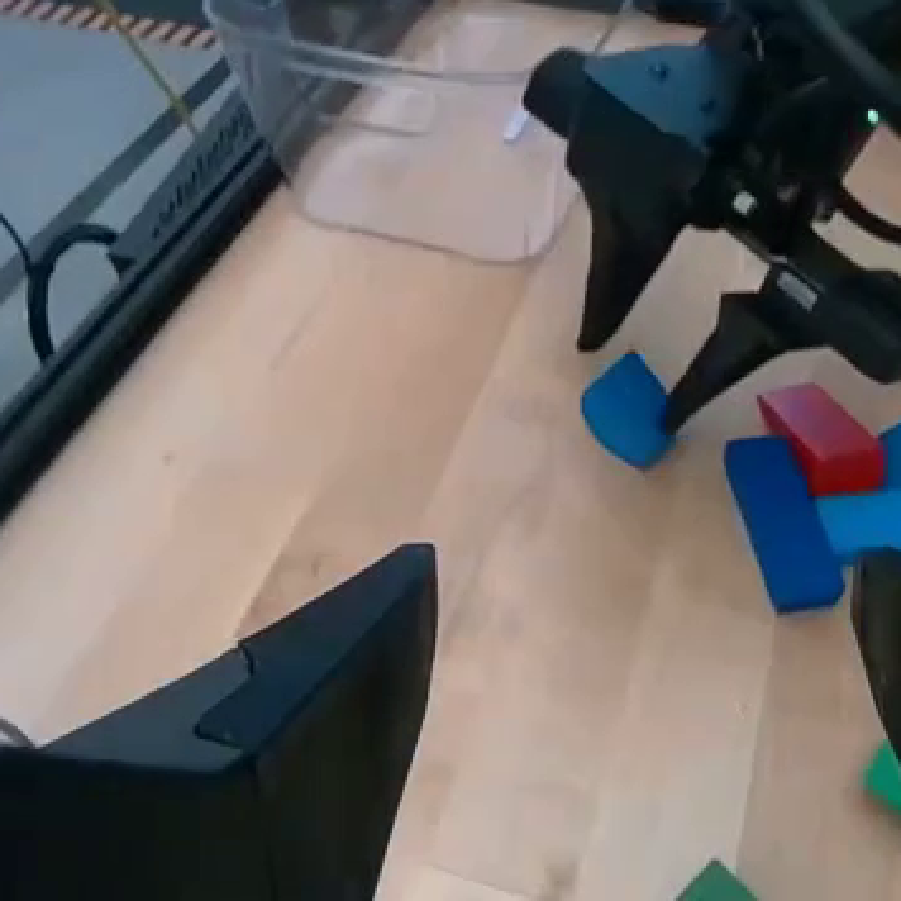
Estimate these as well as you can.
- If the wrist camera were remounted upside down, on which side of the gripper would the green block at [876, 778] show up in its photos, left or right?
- left
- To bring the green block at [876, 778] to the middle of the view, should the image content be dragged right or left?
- left
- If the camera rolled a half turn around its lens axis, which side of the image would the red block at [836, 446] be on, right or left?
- left
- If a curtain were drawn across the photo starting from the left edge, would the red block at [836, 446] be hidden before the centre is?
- no
